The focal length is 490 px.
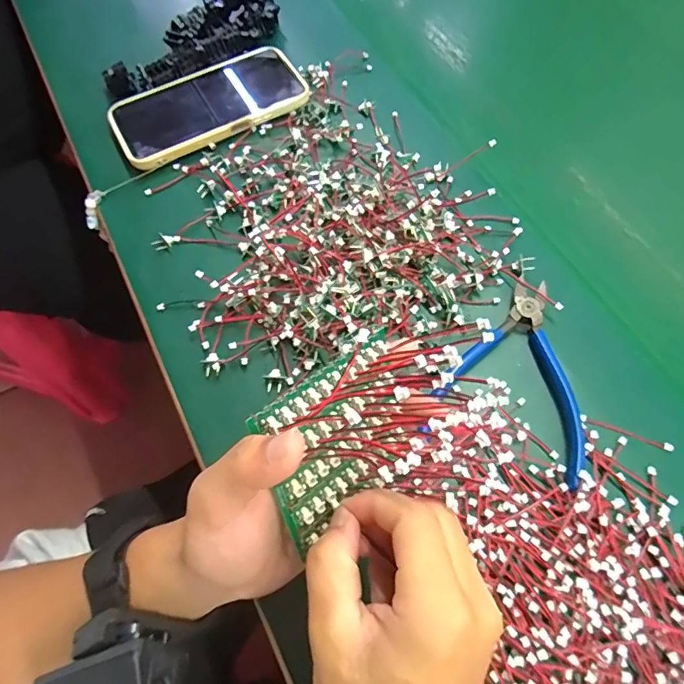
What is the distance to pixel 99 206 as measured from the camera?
403mm

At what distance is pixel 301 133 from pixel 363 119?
0.196 feet

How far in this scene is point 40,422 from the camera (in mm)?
1134

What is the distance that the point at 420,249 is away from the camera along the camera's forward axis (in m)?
0.359

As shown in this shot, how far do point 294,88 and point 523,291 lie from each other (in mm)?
274

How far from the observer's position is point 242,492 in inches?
7.45

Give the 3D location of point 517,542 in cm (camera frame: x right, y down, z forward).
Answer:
(10.2, 11.7, 28.4)

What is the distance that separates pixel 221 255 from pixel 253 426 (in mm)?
213

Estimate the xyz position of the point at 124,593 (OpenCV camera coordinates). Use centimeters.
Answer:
(-10.8, 12.4, 24.1)

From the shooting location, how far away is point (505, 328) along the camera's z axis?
13.36 inches

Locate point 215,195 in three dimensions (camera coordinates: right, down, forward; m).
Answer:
(-0.104, -0.120, 0.400)

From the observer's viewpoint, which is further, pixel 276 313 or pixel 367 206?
pixel 367 206

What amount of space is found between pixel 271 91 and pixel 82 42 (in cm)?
27.5

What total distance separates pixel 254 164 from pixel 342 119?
0.092 meters

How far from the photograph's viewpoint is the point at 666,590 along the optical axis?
272 millimetres

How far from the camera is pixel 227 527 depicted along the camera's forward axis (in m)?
0.202

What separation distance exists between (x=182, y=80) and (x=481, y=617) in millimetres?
473

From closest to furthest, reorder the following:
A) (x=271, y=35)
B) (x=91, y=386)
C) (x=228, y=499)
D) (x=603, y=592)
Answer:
(x=228, y=499)
(x=603, y=592)
(x=271, y=35)
(x=91, y=386)

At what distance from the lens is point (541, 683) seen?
0.256 meters

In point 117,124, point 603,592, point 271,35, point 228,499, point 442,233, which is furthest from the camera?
point 271,35

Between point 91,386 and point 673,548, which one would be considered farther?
point 91,386

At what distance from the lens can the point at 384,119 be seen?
1.420 feet

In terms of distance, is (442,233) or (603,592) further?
(442,233)
